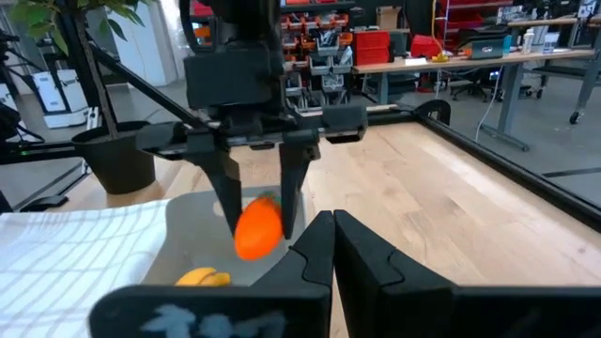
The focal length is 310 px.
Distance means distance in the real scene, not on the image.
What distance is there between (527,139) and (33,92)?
5135 millimetres

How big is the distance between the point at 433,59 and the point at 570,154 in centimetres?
124.1

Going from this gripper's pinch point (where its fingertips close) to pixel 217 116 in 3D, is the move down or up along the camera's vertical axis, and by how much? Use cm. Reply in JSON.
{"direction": "up", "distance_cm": 5.9}

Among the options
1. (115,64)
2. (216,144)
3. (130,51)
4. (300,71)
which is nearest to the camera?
(216,144)

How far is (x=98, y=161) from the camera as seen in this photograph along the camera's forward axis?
1.469 ft

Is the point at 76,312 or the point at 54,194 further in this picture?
the point at 54,194

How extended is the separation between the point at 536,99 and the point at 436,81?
1.21 m

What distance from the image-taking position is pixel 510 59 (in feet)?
6.53

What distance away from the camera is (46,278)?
300mm

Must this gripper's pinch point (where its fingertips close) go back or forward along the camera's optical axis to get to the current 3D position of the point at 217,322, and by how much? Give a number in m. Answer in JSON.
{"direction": "back", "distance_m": 0.075}

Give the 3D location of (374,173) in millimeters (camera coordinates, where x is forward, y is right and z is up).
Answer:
(489, 117, -5)

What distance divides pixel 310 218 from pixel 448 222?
0.551ft

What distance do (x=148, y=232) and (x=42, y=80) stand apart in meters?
4.23

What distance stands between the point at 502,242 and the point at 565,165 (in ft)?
7.63

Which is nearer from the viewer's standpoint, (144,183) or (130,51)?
(144,183)

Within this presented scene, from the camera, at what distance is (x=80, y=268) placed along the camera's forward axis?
1.036 ft

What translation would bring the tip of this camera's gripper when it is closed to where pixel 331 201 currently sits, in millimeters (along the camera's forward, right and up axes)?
(314, 32, -25)

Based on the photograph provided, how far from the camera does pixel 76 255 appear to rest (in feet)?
1.10

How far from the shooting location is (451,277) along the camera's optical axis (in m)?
0.29

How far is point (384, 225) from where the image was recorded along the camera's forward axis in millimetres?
367

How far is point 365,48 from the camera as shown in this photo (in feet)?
6.80

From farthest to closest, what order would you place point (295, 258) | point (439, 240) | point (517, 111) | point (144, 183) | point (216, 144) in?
point (517, 111)
point (144, 183)
point (439, 240)
point (216, 144)
point (295, 258)

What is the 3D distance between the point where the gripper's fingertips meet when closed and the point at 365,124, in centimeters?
13.7

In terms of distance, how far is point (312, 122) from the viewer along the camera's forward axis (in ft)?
0.77

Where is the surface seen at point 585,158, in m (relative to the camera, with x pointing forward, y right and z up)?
(2.120, 2.006, 0.083)

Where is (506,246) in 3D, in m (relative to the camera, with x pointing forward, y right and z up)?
(0.319, 0.218, -0.081)

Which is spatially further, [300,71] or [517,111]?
[517,111]
